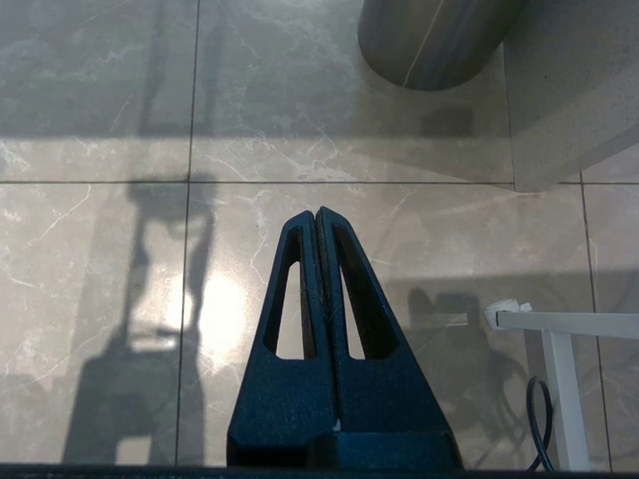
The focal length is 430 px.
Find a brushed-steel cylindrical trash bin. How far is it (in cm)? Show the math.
Position in the image: (428, 38)
Edge pixels: (360, 45), (498, 45)
Span in the image = 498 - 360 = 138 px
Actual span ~ 19.6 cm
Depth = focal length * actual span / span in the image = 430 * 19.6 / 138 = 61.1 cm
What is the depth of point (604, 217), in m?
0.622
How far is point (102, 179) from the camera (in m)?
0.669
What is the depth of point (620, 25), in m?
0.423
